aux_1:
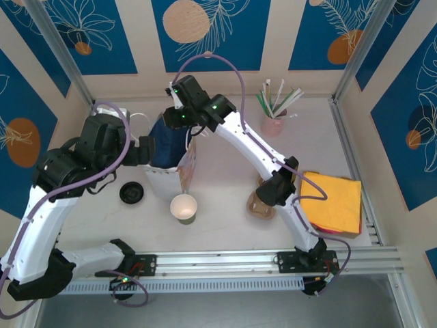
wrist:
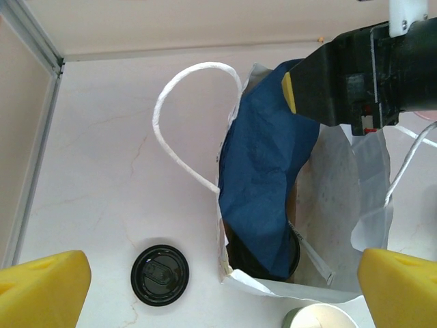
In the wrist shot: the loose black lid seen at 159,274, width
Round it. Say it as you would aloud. Nine centimetres.
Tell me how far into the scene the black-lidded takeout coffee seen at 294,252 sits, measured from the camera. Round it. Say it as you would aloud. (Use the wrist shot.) Thirty-three centimetres.
